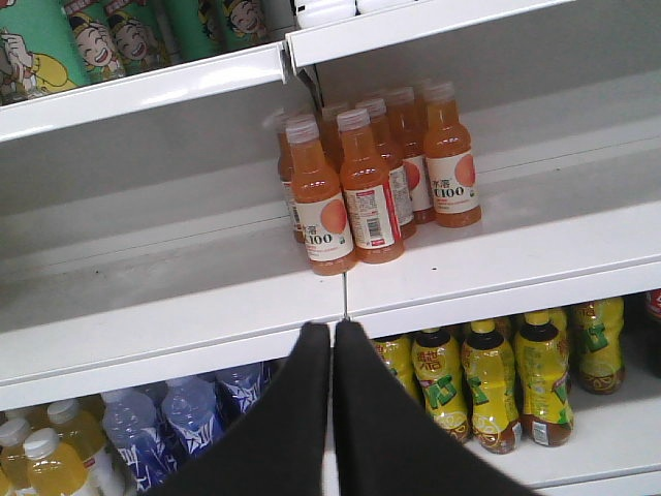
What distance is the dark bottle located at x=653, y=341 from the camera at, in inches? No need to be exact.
30 in
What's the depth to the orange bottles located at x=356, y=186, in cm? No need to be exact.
64 cm
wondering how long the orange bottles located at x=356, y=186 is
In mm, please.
199 mm
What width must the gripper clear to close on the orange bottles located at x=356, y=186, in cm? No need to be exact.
6 cm
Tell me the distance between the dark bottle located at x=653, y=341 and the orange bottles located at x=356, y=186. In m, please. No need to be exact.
0.52 m
